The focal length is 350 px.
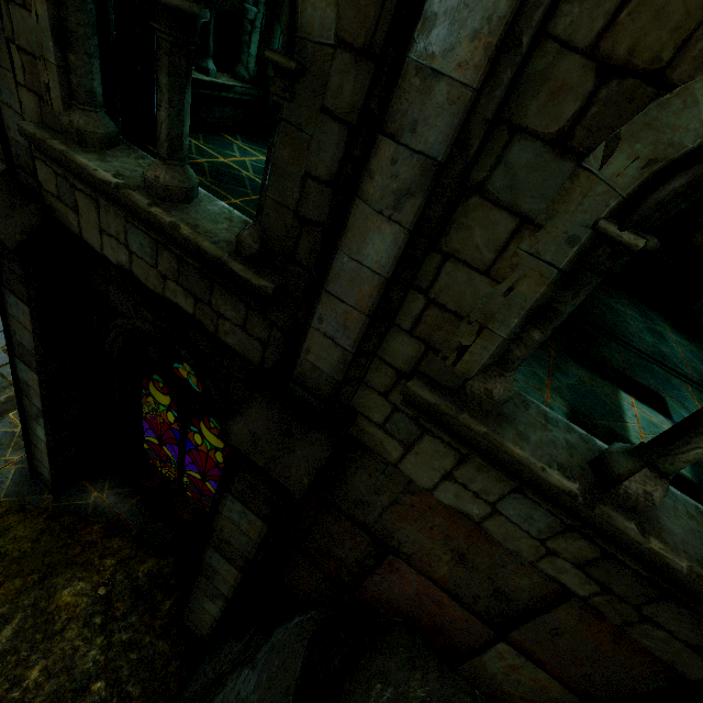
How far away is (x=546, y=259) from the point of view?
1.70 metres

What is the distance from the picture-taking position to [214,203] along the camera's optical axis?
3006 mm

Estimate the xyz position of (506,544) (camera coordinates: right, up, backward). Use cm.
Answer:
(118, -147, -268)

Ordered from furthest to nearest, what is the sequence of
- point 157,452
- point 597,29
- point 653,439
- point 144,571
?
point 157,452 → point 144,571 → point 653,439 → point 597,29

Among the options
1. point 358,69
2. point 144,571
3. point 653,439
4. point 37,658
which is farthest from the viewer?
point 144,571

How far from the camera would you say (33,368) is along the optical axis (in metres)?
4.65

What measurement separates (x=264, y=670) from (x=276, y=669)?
0.27 metres

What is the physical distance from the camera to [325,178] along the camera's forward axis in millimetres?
2041

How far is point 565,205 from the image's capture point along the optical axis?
1569 mm

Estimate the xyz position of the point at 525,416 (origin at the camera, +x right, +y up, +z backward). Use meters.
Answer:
(1.17, -0.44, -2.36)

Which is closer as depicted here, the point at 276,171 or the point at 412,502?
the point at 276,171

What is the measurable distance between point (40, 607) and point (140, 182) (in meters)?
6.06

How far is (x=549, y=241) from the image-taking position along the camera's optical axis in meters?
1.66

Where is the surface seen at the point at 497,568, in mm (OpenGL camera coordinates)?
(1170, -1744, -2826)

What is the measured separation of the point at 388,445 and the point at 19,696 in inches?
232

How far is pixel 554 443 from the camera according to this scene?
2260 mm

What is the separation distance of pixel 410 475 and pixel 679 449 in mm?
1660

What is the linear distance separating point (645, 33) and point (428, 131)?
778mm

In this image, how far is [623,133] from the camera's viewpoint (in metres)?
1.38

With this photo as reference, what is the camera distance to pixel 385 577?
3379 millimetres

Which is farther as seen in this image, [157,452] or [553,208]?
[157,452]

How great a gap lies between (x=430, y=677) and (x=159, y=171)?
443cm
